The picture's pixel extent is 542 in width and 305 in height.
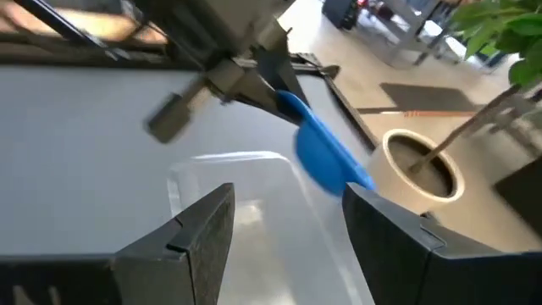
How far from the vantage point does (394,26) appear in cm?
343.5

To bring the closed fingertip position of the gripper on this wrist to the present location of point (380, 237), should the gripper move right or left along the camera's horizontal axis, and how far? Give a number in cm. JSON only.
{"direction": "right", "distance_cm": 2.2}

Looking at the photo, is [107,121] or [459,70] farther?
[459,70]

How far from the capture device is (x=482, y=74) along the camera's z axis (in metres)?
3.867

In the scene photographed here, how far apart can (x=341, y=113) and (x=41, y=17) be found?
60.4cm

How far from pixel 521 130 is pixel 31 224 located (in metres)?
3.365

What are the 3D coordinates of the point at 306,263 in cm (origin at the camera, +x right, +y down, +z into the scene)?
(5.3, 15.9, 40.1)

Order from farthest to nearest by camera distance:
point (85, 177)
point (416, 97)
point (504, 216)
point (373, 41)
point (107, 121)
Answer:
point (373, 41), point (416, 97), point (504, 216), point (107, 121), point (85, 177)

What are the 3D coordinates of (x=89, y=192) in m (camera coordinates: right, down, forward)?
(-0.235, 0.051, 0.359)

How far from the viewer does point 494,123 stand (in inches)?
98.98

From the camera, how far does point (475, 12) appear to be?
0.258 meters

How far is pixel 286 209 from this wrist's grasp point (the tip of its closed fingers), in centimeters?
34.5

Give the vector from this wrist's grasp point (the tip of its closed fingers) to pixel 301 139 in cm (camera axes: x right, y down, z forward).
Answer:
(1.5, -3.0, 11.8)

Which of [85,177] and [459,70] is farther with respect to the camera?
[459,70]

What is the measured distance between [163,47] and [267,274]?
1.585 feet

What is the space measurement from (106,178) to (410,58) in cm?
376.6

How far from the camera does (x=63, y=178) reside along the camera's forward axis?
35.8 centimetres

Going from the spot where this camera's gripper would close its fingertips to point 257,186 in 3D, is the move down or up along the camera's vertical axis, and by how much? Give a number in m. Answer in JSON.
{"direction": "down", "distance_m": 0.032}

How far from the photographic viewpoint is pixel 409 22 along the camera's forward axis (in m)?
3.312

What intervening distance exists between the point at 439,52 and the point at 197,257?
4.415 metres

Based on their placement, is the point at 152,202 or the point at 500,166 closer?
the point at 152,202

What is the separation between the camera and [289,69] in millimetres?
219

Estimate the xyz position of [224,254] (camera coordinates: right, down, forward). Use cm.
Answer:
(-1.4, 3.2, 8.9)

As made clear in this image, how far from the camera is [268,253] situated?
39.0 cm

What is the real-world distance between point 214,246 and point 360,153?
0.564 meters

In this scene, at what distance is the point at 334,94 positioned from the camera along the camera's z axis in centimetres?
71.5

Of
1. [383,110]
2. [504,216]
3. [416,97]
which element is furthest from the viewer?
[416,97]
